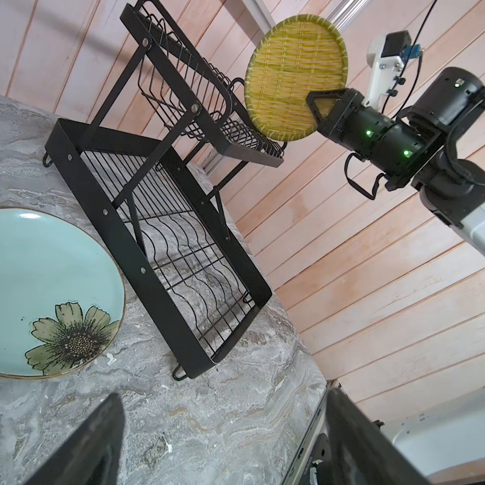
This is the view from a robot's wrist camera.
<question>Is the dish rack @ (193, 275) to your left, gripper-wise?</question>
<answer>yes</answer>
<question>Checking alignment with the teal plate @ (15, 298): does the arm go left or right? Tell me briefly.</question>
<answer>My answer: left.</answer>
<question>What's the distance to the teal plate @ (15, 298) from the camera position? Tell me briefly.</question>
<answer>Roughly 294 millimeters from the viewpoint.</answer>
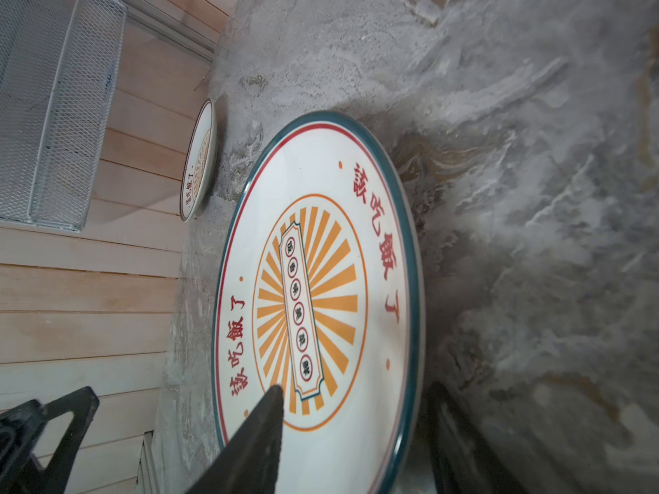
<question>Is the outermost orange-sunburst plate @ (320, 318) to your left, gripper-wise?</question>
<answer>yes</answer>
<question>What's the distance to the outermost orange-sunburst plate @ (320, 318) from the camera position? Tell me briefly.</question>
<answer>Roughly 145 millimeters from the viewpoint.</answer>
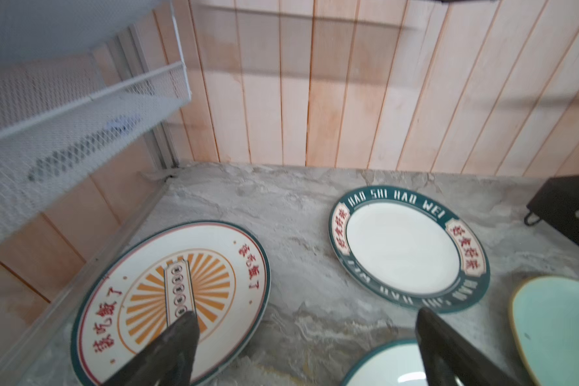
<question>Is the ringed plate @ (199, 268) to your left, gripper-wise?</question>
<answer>yes</answer>
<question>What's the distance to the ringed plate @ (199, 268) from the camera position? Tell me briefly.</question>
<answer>Roughly 259 millimeters from the viewpoint.</answer>
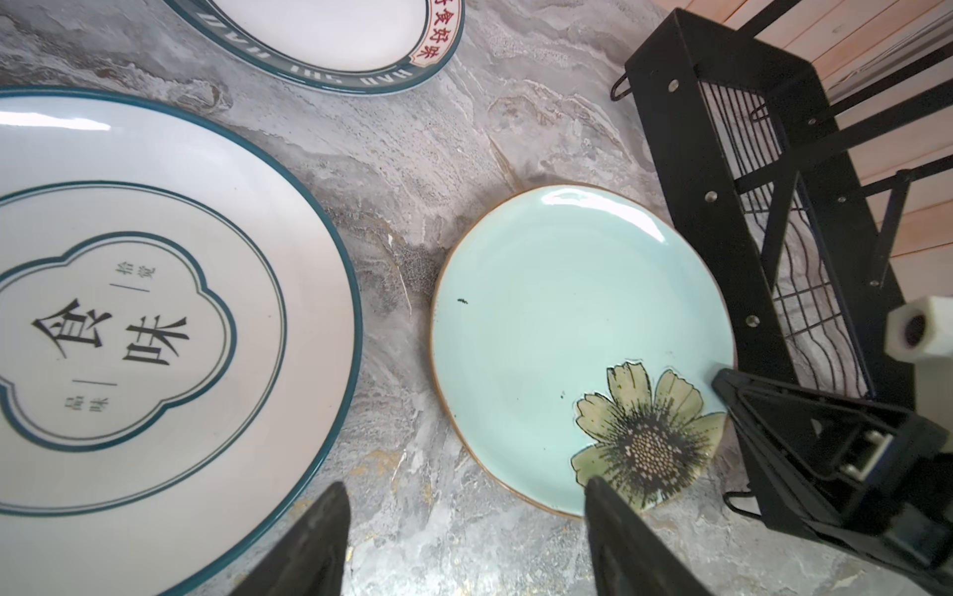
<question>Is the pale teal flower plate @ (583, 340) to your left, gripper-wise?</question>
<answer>no</answer>
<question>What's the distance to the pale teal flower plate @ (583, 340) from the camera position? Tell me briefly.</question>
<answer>Roughly 231 millimeters from the viewpoint.</answer>
